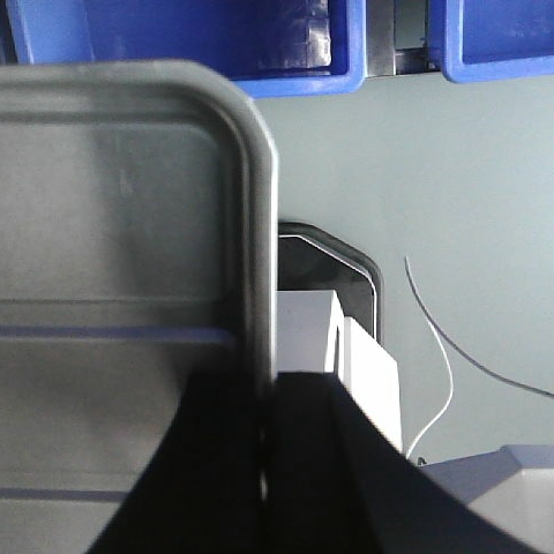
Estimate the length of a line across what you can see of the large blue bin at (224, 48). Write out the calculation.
True span: about 35.6 cm
Edges: (16, 48), (365, 48)
Apparent span = 365 - 16 = 349 px
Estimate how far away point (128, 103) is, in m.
0.111
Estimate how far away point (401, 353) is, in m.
1.104
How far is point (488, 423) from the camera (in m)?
1.084
